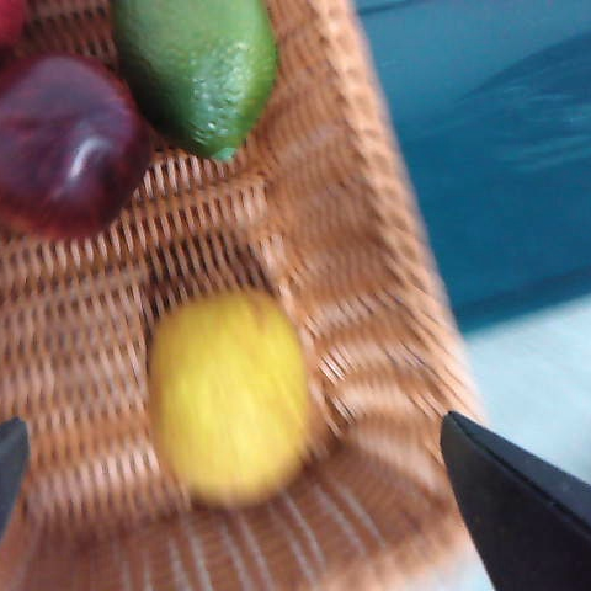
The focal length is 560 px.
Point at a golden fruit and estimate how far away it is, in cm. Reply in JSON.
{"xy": [230, 397], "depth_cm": 17.6}
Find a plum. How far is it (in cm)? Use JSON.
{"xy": [56, 140], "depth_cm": 16.6}
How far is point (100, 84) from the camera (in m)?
0.171
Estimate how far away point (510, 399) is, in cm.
24.8
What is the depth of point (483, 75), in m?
0.255
